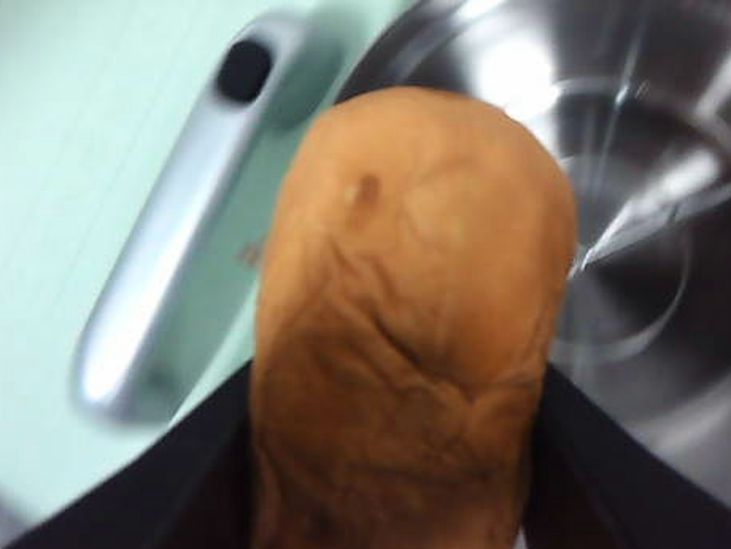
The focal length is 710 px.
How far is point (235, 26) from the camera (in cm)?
25.1
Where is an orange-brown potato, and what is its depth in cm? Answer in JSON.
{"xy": [410, 331], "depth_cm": 9.0}
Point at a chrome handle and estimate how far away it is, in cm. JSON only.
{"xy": [180, 266], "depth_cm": 21.2}
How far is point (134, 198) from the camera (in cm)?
25.4
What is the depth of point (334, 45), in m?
0.233
